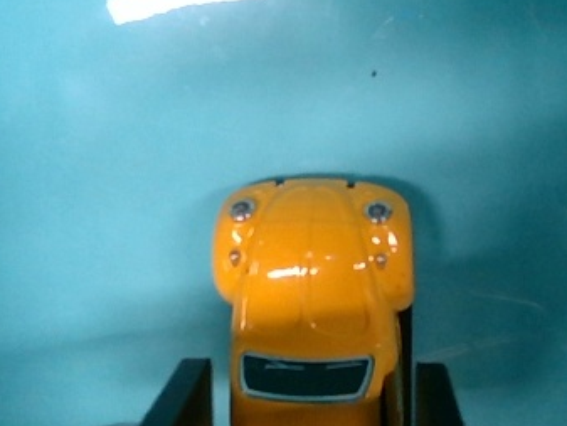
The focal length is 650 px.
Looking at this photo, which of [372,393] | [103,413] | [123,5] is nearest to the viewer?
[372,393]

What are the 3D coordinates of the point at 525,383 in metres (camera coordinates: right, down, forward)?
(0.067, 0.047, 0.177)

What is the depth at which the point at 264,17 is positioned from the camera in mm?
158

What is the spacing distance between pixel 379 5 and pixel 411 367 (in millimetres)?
94

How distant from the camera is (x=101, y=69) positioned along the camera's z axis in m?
0.17

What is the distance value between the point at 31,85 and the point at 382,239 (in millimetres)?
100

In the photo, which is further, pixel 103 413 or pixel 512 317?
pixel 103 413

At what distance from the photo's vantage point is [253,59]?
6.37 inches

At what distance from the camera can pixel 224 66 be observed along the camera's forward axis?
0.537 ft

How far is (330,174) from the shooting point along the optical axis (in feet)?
0.55

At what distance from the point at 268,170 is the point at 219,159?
13mm

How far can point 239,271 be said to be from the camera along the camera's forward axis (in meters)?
0.15

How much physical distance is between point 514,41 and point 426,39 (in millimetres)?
21

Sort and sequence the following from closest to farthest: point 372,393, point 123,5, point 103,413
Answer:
point 372,393 < point 123,5 < point 103,413

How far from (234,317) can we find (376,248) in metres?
0.04

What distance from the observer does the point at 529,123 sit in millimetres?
154

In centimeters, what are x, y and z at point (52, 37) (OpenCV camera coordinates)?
(-5.8, -4.5, 17.0)

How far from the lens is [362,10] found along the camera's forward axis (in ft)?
0.50

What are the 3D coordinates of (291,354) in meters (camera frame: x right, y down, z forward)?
(0.002, 0.031, 0.146)

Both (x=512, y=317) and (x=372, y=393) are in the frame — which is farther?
(x=512, y=317)

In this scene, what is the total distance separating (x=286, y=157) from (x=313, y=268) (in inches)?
1.43

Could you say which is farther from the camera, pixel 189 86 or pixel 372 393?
pixel 189 86

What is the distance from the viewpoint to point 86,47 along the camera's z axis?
169mm
